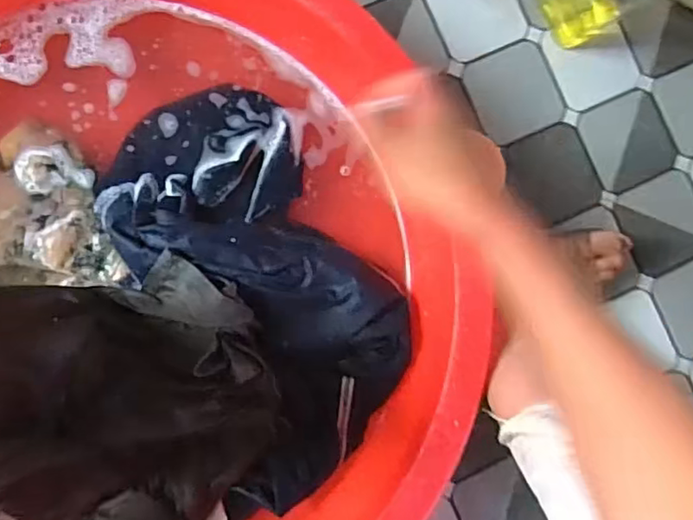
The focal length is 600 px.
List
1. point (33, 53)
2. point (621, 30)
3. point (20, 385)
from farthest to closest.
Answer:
point (621, 30) → point (33, 53) → point (20, 385)

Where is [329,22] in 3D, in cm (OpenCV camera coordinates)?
(-1.6, -21.5, 53.2)

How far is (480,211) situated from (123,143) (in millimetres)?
373

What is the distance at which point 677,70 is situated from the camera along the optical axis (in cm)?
79.7

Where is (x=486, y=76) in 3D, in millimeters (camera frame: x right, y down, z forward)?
(163, -217, 719)

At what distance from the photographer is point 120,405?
0.515 meters

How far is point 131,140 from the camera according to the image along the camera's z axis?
1.858 ft

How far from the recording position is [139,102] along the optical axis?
1.858 ft

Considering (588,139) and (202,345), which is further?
(588,139)

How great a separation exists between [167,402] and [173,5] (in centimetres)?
38.4

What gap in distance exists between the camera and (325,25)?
1.758 feet

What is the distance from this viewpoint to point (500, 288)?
355mm

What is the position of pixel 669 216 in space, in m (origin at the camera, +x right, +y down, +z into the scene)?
(0.404, -0.056, 0.803)

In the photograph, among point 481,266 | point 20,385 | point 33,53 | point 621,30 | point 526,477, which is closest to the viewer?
point 481,266

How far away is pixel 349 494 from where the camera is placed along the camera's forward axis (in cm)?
57.9

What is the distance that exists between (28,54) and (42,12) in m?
0.044

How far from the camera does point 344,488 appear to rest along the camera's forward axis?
584mm

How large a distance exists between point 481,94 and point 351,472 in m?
0.455

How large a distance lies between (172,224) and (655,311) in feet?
1.861

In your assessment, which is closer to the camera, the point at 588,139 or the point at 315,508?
the point at 315,508

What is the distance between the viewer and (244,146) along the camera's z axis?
58.3cm

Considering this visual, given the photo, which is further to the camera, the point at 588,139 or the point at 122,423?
the point at 588,139

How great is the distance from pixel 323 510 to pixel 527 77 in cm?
53.4
